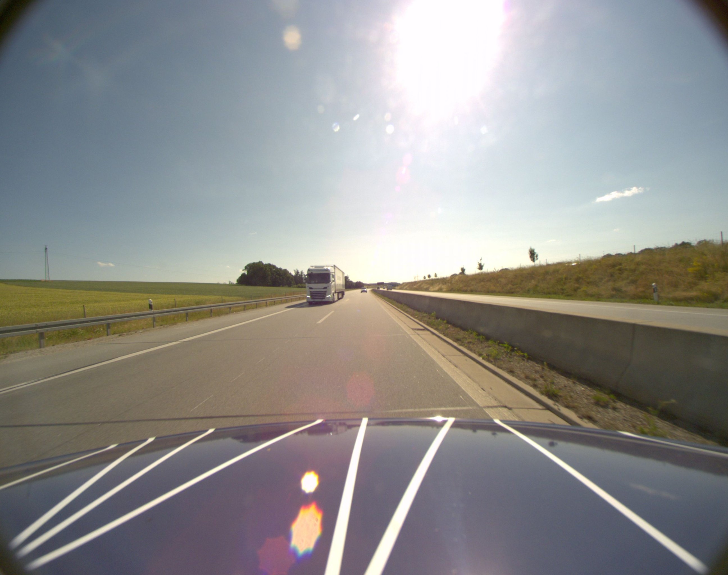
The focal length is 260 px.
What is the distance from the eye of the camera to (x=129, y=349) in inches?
304

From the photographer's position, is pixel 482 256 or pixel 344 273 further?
pixel 482 256

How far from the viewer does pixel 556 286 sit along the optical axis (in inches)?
1028

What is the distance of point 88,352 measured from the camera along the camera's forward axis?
7.46 metres

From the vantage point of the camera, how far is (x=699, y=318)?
8.84 metres

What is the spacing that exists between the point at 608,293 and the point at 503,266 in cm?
2383

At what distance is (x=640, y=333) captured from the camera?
676cm

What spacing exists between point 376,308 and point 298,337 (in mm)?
10420

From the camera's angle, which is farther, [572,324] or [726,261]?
[726,261]

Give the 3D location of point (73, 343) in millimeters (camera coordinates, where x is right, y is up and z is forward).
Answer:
(-11338, -2046, 9912)

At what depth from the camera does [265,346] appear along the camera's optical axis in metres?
7.61

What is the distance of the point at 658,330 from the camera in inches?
279

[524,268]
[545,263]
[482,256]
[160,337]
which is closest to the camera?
[160,337]

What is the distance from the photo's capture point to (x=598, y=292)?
809 inches

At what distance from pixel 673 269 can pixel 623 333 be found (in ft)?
58.8

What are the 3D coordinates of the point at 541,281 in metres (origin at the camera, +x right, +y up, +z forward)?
(20.05, 1.00, 29.10)

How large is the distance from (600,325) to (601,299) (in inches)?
469

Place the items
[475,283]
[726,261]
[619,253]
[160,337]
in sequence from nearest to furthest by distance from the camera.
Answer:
[160,337]
[726,261]
[619,253]
[475,283]

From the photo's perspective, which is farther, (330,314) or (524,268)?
(524,268)

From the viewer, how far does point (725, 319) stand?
8581mm

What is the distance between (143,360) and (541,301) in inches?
872

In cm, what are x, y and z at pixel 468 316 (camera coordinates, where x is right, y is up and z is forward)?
(317, -81, 788)

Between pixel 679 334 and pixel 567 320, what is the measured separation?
2.88 m
